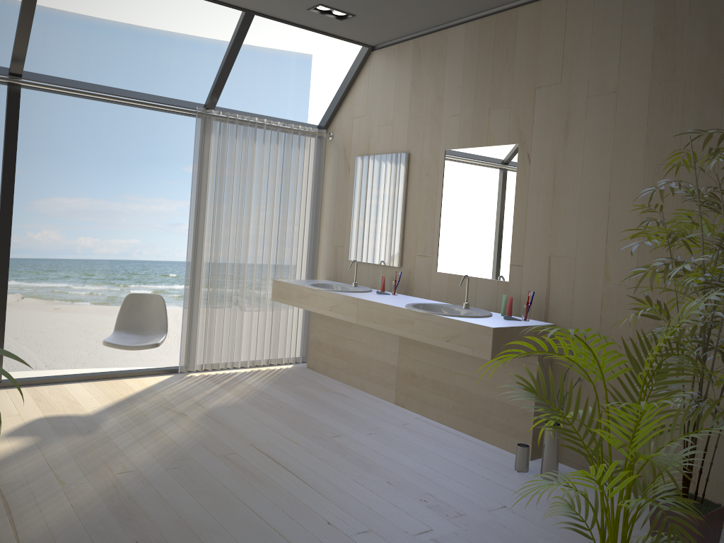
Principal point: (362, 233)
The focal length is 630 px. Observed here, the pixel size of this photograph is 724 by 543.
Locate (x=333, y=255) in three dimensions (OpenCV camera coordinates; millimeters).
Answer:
(-251, 190, 5483)

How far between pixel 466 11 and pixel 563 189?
1.44 m

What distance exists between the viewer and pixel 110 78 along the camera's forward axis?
555 inches

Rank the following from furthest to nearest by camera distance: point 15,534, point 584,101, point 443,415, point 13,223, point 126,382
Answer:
1. point 13,223
2. point 126,382
3. point 443,415
4. point 584,101
5. point 15,534

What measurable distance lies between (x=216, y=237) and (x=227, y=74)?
1.28 m

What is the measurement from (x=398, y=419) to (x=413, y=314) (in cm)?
82

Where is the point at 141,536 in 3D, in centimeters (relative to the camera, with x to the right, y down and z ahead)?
(-85, 117, 242)

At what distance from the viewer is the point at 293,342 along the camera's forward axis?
5.49m

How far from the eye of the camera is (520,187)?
3.88 metres

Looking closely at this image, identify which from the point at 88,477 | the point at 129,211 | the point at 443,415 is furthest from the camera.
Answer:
the point at 129,211

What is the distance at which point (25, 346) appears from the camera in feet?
44.3

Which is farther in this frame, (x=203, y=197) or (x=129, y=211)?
(x=129, y=211)

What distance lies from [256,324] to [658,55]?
3.56 metres

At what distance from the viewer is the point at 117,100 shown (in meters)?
4.49

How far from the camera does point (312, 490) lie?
9.68 ft

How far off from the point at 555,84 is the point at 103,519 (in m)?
3.22

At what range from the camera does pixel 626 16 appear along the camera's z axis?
11.0 ft

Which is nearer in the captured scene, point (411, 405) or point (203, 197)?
point (411, 405)

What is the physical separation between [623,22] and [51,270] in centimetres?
1331

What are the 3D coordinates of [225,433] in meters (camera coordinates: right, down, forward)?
(-0.79, 1.16, 3.65)

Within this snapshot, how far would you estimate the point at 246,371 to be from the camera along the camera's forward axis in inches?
204

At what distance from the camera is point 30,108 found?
13354 mm

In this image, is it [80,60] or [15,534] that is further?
[80,60]
